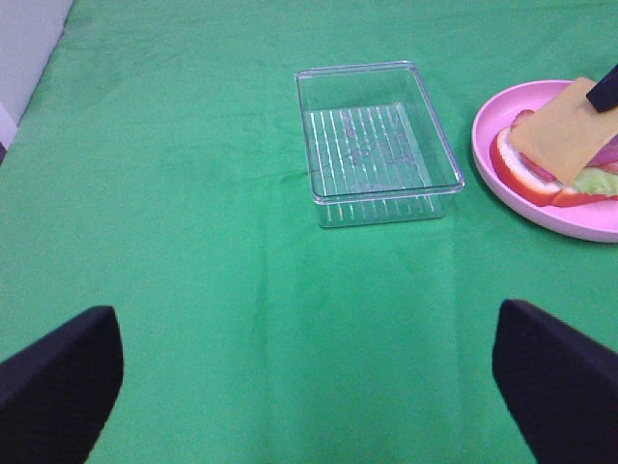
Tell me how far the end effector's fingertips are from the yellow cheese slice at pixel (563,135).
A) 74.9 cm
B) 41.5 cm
B
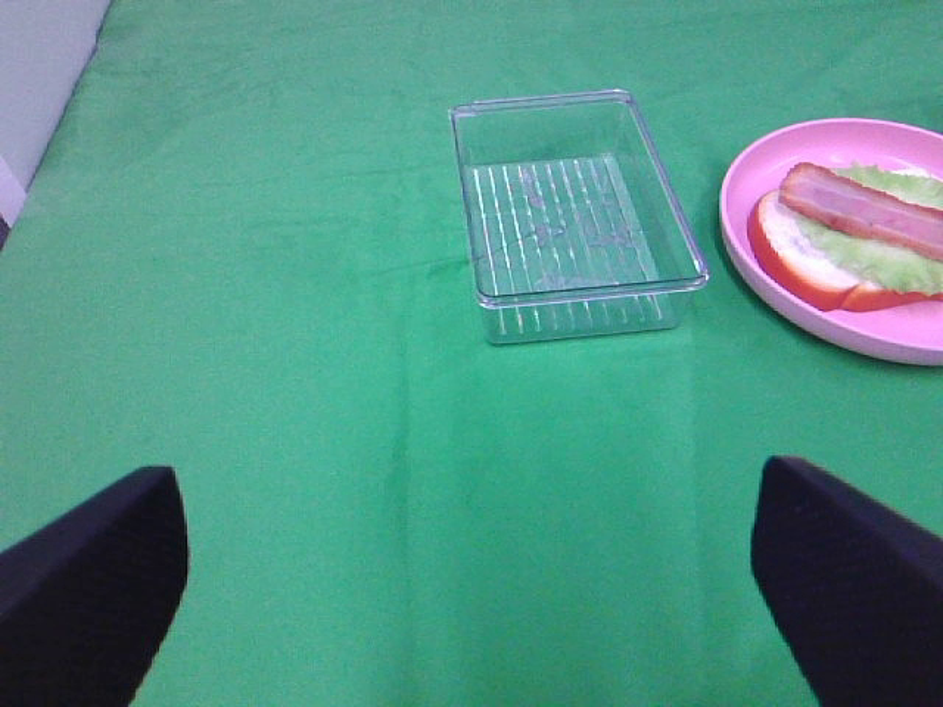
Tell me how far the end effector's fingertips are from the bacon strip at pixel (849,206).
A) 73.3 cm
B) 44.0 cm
B
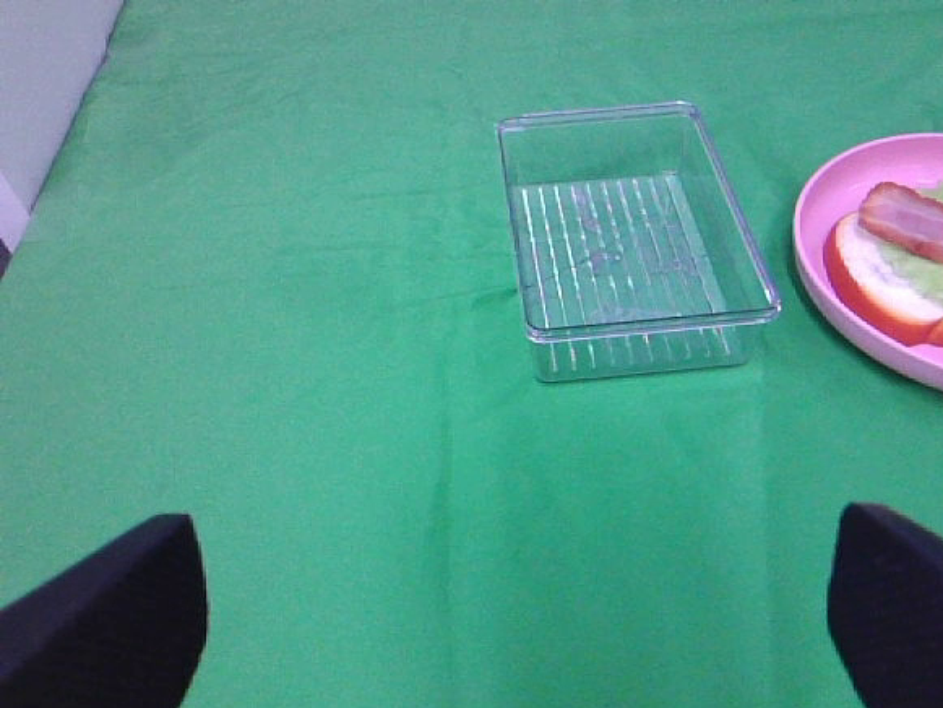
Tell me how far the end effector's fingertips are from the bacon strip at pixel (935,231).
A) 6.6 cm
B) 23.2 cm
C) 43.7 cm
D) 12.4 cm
C
